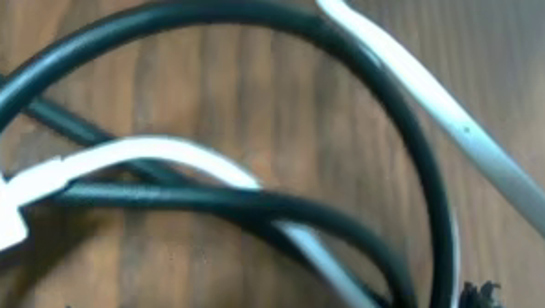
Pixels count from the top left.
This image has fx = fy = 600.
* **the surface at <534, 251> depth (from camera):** 183 millimetres
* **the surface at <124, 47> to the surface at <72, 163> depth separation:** 29 millimetres
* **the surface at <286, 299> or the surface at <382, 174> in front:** the surface at <286, 299>
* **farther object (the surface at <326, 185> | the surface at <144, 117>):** the surface at <326, 185>
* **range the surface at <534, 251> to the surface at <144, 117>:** 126 millimetres
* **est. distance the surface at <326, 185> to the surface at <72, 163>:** 67 millimetres
